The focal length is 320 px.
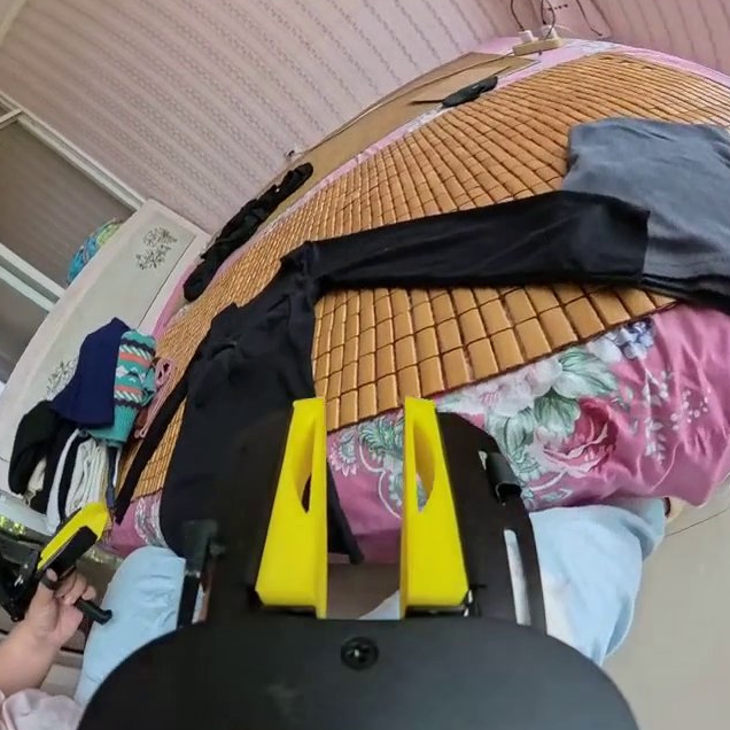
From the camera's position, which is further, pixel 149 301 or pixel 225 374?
pixel 149 301

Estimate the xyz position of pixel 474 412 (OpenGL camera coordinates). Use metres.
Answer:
(0.085, -0.036, -0.240)

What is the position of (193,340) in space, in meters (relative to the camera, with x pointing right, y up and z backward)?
(-0.499, 0.080, -0.863)

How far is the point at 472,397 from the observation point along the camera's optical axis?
0.824 feet

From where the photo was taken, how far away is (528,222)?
297mm

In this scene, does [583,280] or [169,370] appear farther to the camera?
[169,370]

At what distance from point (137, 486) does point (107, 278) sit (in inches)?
47.87

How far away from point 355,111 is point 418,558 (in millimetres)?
1984

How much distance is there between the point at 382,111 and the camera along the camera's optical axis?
3.859ft

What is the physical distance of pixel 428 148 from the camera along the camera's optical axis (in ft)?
1.983

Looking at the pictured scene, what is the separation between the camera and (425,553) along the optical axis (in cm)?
6.1

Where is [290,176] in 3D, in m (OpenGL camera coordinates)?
(-0.294, 0.767, -1.171)

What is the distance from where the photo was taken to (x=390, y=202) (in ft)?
1.772

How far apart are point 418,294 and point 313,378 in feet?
0.521

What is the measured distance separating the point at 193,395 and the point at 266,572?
61.8 centimetres

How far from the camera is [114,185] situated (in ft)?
4.818

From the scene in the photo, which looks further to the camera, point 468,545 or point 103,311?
point 103,311

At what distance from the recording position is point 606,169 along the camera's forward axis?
0.781 ft

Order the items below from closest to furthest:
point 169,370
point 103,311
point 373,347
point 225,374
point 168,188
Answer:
point 373,347, point 225,374, point 169,370, point 103,311, point 168,188

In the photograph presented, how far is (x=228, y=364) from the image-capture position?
55.0 cm

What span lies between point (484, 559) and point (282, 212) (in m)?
1.170

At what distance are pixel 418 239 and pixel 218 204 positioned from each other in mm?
1879

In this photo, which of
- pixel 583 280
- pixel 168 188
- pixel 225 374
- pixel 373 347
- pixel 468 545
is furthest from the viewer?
pixel 168 188
